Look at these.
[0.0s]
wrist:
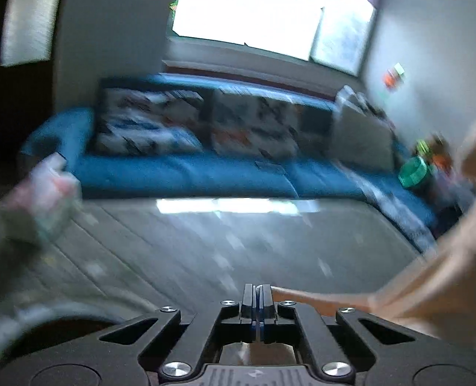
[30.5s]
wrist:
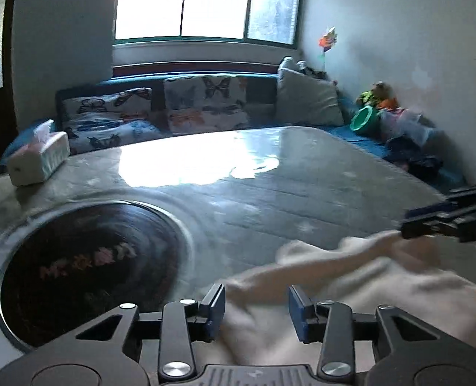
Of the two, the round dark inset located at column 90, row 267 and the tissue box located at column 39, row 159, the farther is the tissue box.
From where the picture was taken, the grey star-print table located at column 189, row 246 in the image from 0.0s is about 0.39 m away.
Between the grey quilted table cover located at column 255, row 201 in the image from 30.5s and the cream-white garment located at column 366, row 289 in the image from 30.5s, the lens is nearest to the cream-white garment.
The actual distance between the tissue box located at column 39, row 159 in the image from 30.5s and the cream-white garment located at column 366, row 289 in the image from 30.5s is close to 0.51 m.
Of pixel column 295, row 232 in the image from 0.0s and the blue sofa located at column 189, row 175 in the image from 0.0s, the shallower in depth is pixel column 295, row 232 in the image from 0.0s.
